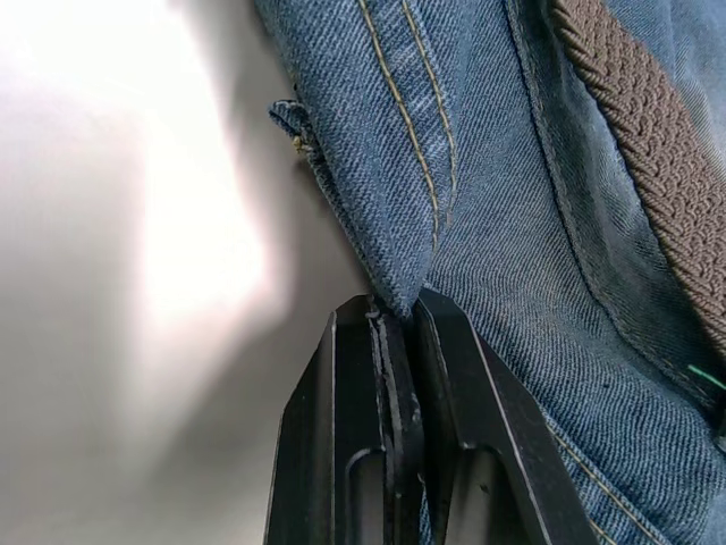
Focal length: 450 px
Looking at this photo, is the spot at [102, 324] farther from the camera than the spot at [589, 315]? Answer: no
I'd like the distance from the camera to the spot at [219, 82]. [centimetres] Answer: 8.6 centimeters
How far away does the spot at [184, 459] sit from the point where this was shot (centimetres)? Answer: 8.0 centimeters
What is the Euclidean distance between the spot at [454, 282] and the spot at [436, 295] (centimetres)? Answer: 1.9 centimeters
